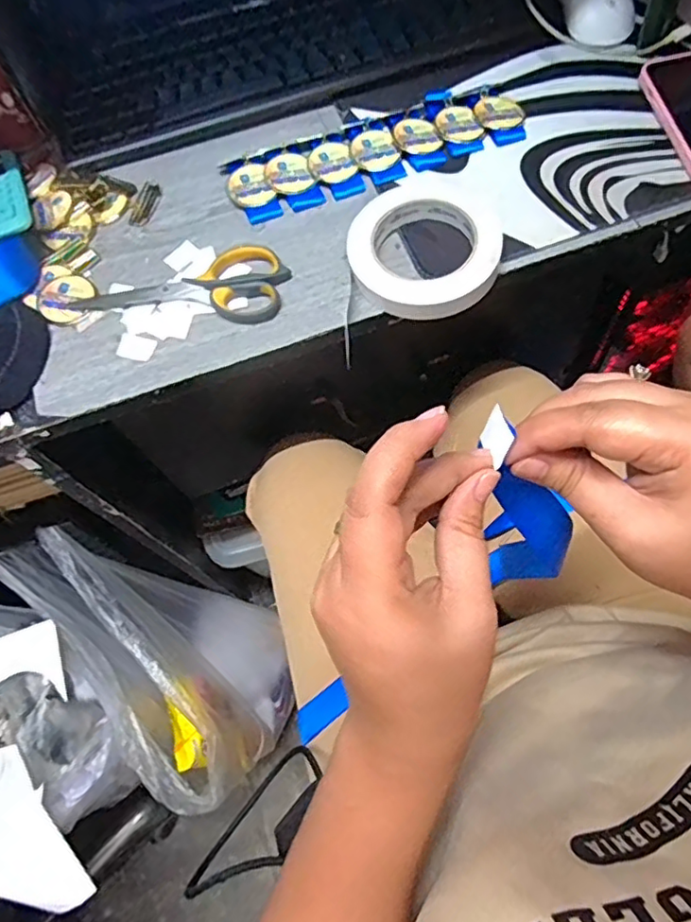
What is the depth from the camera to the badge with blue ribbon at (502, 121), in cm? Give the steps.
Opposite edges: (473, 112), (524, 112)
Physical size across the line of sight ≈ 4.4 cm
Size in the image = 524 - 473 = 51 px
Focal length ≈ 590 px
Depth = focal length · physical size / size in the image = 590 · 4.4 / 51 = 50.9 cm
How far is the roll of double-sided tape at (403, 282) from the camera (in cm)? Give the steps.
Opposite edges: (346, 248), (502, 248)
Physical size across the line of sight ≈ 11.9 cm
Size in the image = 502 - 346 = 156 px
Depth = focal length · physical size / size in the image = 590 · 11.9 / 156 = 45.0 cm
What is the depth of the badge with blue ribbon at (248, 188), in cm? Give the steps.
Opposite edges: (237, 160), (264, 222)
Physical size across the line of sight ≈ 5.6 cm
Size in the image = √((264 - 237)² + (222 - 160)²) = 68 px
Depth = focal length · physical size / size in the image = 590 · 5.6 / 68 = 48.6 cm
